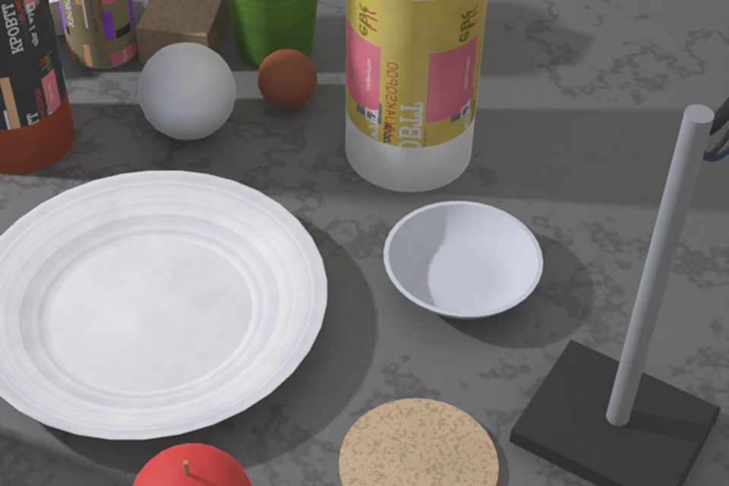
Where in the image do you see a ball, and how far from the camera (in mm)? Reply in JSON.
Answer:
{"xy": [287, 79], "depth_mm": 876}

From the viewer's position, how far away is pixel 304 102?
2.930 feet

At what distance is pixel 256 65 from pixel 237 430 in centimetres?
32.8

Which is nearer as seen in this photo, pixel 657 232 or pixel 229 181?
pixel 657 232

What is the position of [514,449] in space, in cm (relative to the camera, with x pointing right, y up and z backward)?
(8.4, -11.6, -70.5)

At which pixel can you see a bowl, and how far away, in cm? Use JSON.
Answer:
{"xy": [462, 259], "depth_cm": 80.1}

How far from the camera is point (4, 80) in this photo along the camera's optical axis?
79.8cm

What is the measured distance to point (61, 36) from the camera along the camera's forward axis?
0.963 meters

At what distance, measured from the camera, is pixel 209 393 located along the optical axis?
71.5 centimetres

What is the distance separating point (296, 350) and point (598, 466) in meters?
0.182

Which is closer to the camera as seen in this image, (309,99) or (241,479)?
(241,479)

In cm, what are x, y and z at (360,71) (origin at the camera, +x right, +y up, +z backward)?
(-0.3, 10.9, -79.7)

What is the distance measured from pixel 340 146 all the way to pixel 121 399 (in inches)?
10.15

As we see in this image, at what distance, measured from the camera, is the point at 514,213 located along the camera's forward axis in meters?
0.837

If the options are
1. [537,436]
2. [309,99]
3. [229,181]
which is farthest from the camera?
[309,99]

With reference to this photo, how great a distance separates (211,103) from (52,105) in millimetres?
105

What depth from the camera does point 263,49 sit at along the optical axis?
921 millimetres

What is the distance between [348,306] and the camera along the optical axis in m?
0.777

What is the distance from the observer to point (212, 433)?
0.710 metres
